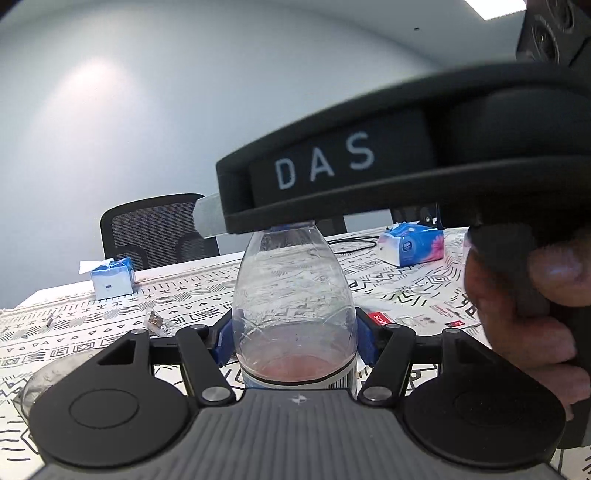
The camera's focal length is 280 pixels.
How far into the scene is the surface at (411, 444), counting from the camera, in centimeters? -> 4.3
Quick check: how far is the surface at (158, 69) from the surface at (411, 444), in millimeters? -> 1711
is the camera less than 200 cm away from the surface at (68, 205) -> yes
